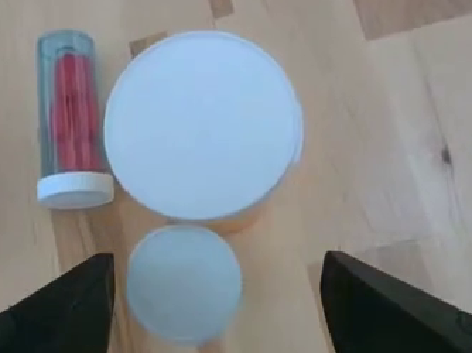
Working up from the photo's lower edge, would the pale vial at x=183, y=284 be met sooner than the red vial at x=69, y=113?
yes
Going to the orange bottle at x=204, y=129 after the red vial at x=69, y=113, would the gripper head right or left?
right
If the red vial at x=69, y=113 tows the orange bottle at x=204, y=129 behind it, which way is the pair heading in the image, right or left?
left
Leaving out the nearer of the orange bottle at x=204, y=129 and the red vial at x=69, y=113 to the camera, is the orange bottle at x=204, y=129 the one left?
no
If pixel rows were numbered from the bottom of the photo upward, which of the orange bottle at x=204, y=129 or the pale vial at x=183, y=284 would sit on a higher-numbered row?
the orange bottle
If a grayscale depth render shows close things white and distant things black, which would be blacker, the red vial at x=69, y=113 or the orange bottle at x=204, y=129?
the red vial
